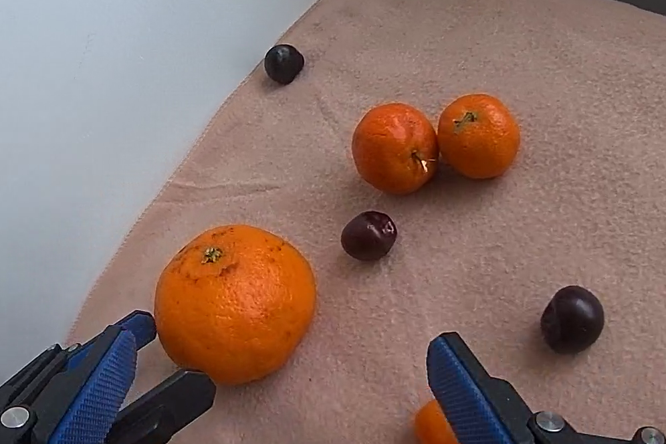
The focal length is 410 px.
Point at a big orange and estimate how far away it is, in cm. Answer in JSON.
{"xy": [235, 297], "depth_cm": 15.7}
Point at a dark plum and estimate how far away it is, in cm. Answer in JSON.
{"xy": [574, 318], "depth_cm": 10.7}
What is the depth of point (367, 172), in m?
0.179
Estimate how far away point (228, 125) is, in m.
0.283
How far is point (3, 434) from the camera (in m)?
0.059
